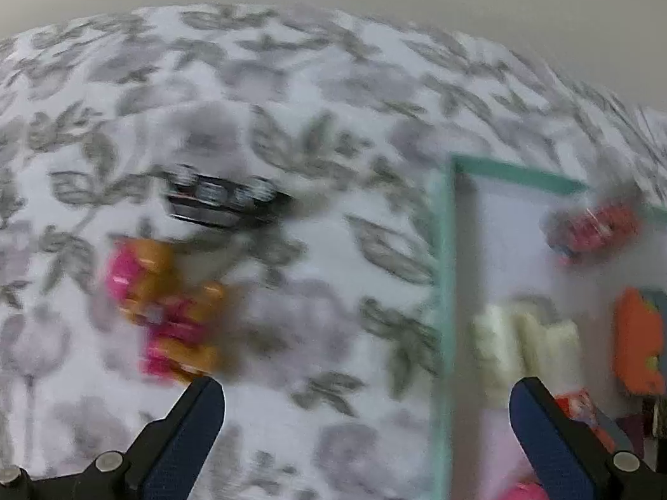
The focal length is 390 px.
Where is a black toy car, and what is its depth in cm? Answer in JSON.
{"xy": [198, 198], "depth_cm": 18.5}
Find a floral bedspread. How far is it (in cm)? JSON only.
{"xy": [367, 94], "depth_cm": 26.4}
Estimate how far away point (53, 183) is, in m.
0.205
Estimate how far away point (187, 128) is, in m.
0.229
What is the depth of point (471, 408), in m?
0.190
